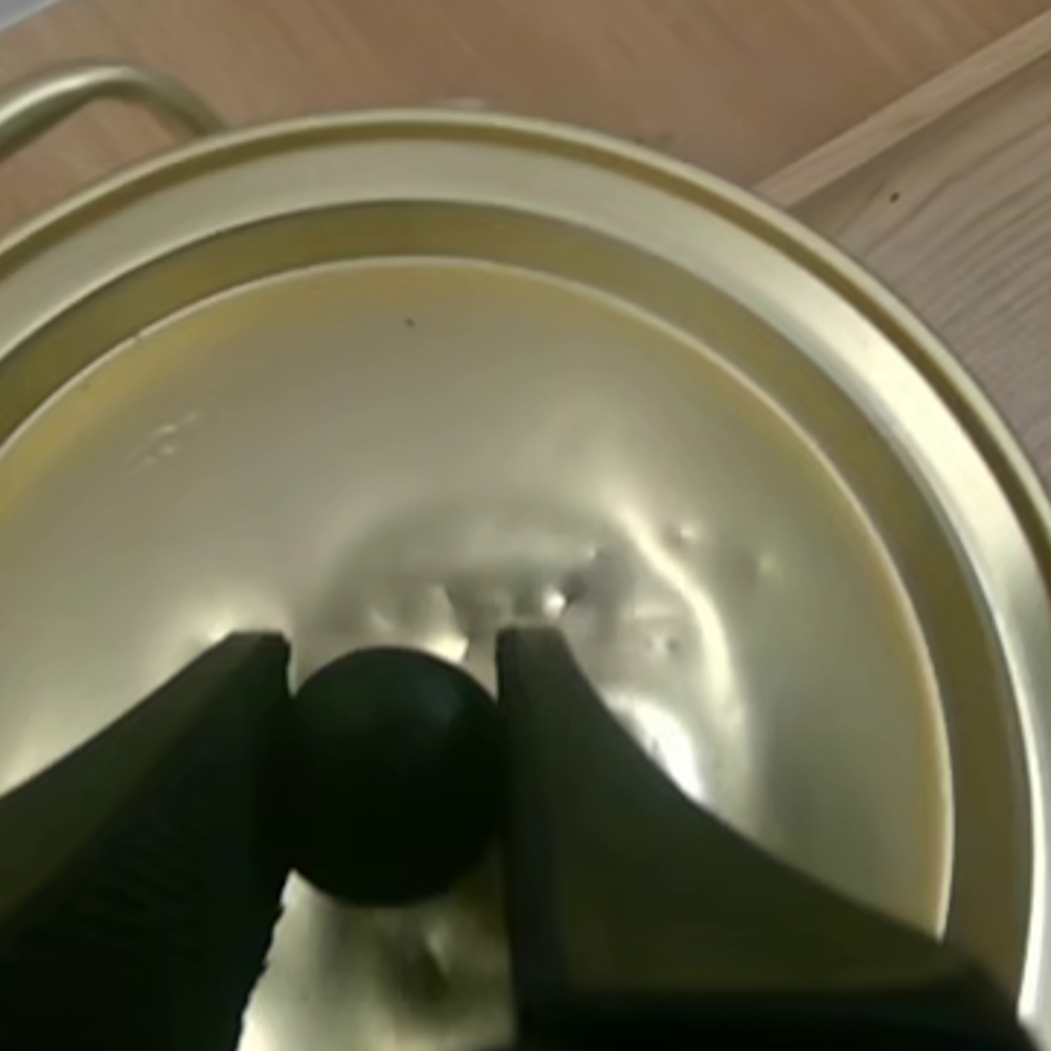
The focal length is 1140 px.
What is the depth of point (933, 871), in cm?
14.4
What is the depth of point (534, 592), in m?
0.143
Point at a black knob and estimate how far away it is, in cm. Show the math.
Position in the image: (394, 790)
Edges: (386, 904), (398, 648)
Apparent size = √((398 - 386)² + (904 - 648)²) = 256 px
Real size ≈ 2.6 cm
Distance = focal length × real size / apparent size = 1140 × 2.6 / 256 = 11.6 cm
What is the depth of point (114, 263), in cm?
14.6
